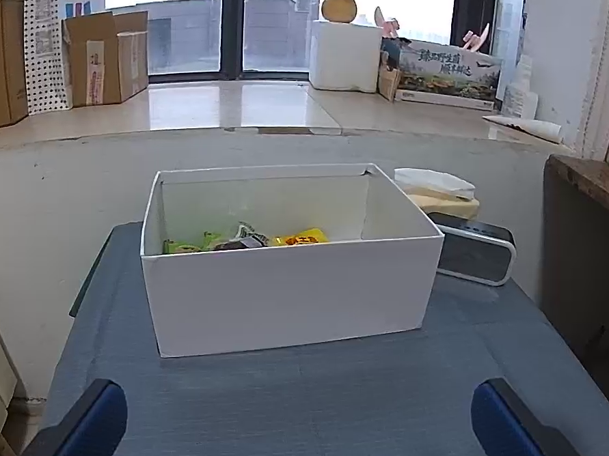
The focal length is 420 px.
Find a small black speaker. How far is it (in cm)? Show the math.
Position in the image: (474, 255)
Edge pixels: (461, 278), (474, 221)
Size in pixels = √((474 − 461)² + (278 − 221)²) = 58 px
Real size ≈ 7.8 cm
Distance = focal length × real size / size in pixels = 420 × 7.8 / 58 = 56.5 cm
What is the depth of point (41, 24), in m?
0.680
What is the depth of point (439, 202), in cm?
57.1
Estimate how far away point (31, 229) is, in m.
0.669
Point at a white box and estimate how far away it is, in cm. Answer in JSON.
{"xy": [290, 297], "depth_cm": 38.7}
